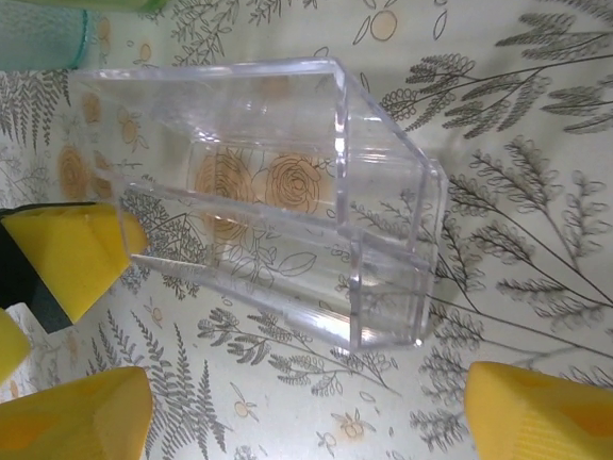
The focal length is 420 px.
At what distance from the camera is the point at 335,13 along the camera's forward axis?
0.467ft

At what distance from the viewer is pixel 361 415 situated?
16.2 centimetres

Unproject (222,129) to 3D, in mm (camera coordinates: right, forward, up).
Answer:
(-34, 170, 41)

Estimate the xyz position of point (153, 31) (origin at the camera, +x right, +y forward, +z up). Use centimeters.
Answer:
(-7.5, 20.2, 9.8)

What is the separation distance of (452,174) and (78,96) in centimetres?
23.6

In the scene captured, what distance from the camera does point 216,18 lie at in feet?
0.577

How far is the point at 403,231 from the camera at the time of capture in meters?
0.139

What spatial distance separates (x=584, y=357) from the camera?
11.4cm

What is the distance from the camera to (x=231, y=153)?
18.2 cm

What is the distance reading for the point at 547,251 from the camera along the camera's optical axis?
11.5 cm

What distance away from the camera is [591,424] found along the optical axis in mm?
71

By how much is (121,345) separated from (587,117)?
0.887 ft

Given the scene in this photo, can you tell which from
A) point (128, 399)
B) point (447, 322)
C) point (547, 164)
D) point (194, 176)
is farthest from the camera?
point (194, 176)

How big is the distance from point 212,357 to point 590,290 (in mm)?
167

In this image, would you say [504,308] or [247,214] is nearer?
[504,308]

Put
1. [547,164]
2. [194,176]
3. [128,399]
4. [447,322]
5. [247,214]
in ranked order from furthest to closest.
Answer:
[194,176]
[247,214]
[447,322]
[547,164]
[128,399]

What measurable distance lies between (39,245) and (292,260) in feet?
0.373

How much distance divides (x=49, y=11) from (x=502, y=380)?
10.13 inches

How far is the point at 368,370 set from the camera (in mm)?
156

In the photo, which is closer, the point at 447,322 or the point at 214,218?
the point at 447,322

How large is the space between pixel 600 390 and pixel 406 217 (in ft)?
0.242

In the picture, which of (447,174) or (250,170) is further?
(250,170)

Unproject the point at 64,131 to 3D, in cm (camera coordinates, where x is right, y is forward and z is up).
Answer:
(-16.0, 27.1, 6.5)
